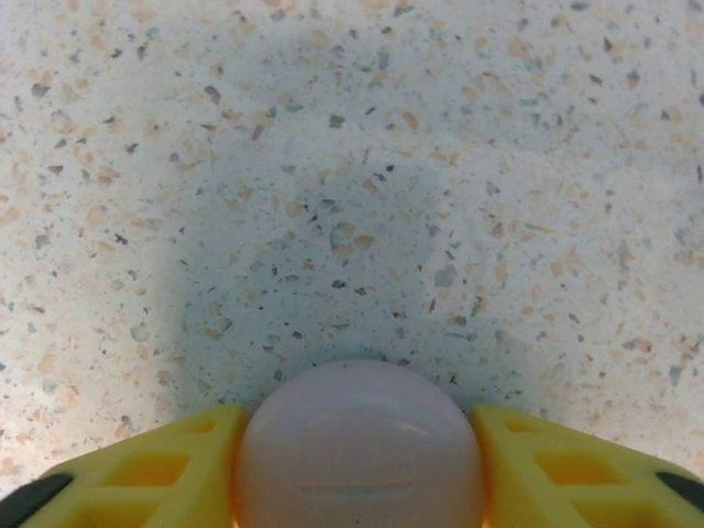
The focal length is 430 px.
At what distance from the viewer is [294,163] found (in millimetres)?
88

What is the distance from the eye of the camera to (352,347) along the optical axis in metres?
0.093

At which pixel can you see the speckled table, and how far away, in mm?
(352, 165), 88 mm

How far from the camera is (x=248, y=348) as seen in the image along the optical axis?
0.093 m

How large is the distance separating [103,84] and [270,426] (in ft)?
0.249

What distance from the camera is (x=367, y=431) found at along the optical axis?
2.96 inches

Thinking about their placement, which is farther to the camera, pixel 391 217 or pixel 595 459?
pixel 391 217

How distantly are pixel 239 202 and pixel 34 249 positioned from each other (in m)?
0.046

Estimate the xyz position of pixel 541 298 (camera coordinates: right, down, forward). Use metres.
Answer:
(0.040, 0.006, 0.091)

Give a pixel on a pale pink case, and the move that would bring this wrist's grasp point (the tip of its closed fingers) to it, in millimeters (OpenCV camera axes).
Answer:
[358, 435], offset (-1, -5, -18)

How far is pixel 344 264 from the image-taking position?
0.091 meters

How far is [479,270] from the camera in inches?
3.55

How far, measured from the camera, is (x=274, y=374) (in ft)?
0.308

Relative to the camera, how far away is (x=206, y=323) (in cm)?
9.3

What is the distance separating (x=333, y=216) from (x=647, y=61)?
0.228ft

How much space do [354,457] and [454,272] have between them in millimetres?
41

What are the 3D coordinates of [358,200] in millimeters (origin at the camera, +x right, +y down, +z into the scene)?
(1, -14, 89)
